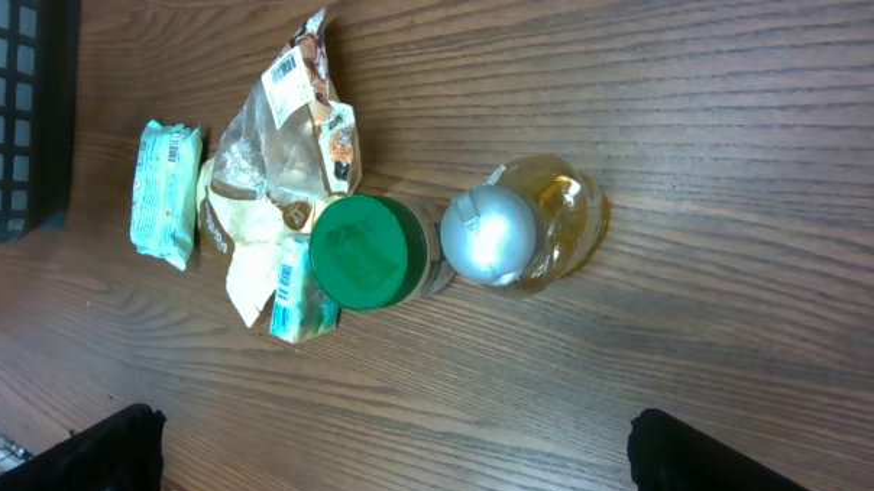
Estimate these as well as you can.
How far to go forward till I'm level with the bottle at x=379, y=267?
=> Around 0.160 m
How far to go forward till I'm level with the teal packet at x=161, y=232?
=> Around 0.327 m
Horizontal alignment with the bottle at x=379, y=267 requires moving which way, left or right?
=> Left
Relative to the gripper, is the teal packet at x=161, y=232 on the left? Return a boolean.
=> True
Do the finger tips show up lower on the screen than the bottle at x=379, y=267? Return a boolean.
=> True
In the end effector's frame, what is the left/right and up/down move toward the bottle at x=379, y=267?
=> 0.016 m to the left, 0.040 m down
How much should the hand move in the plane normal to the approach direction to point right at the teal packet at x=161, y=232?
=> 0.228 m to the left, 0.085 m down
